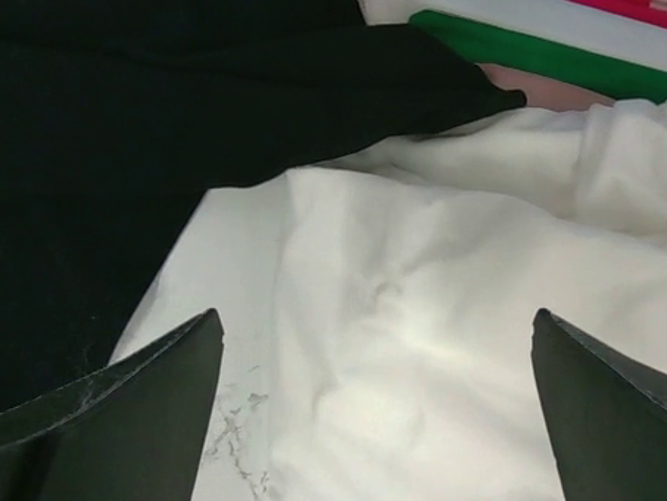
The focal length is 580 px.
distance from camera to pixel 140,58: 263 mm
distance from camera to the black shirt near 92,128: 268 mm
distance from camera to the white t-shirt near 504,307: 214 mm
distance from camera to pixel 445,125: 232 mm
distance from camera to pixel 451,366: 238 mm
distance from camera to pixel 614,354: 108 mm
